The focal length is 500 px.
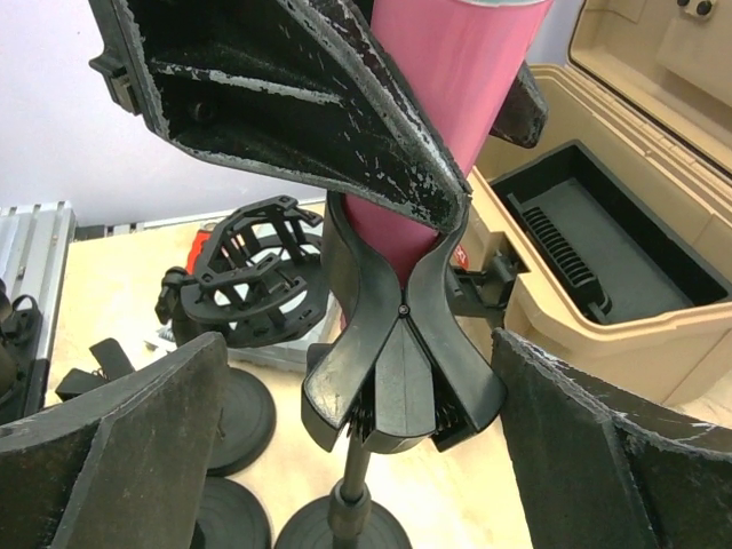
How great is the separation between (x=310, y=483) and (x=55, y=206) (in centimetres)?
52.4

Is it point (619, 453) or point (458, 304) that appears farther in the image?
point (458, 304)

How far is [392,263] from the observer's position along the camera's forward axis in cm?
15.2

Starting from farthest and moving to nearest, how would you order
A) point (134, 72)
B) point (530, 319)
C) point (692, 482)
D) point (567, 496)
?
point (530, 319), point (134, 72), point (567, 496), point (692, 482)

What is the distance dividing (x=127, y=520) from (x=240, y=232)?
0.26 metres

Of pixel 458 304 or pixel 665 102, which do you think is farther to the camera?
pixel 665 102

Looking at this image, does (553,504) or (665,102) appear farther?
(665,102)

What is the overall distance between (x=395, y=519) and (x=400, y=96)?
371mm

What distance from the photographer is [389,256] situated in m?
0.15

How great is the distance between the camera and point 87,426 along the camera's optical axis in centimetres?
7.1

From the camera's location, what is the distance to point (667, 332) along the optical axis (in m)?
0.34

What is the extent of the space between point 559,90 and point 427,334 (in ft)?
2.05

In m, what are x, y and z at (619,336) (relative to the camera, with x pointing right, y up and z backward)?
(0.169, -0.042, -0.330)

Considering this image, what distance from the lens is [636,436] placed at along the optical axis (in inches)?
2.89

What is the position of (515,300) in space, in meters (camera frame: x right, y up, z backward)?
(0.113, -0.020, -0.378)

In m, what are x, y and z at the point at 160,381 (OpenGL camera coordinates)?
(-0.039, -0.020, -0.094)

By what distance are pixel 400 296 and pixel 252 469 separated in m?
0.35

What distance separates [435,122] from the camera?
11.3 centimetres

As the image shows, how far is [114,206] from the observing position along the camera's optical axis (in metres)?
0.69

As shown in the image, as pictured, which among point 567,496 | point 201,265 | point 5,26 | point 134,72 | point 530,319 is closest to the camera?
point 567,496

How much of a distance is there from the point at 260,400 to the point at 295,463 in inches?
2.61

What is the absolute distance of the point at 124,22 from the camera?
110 mm

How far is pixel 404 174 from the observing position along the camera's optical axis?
0.11m
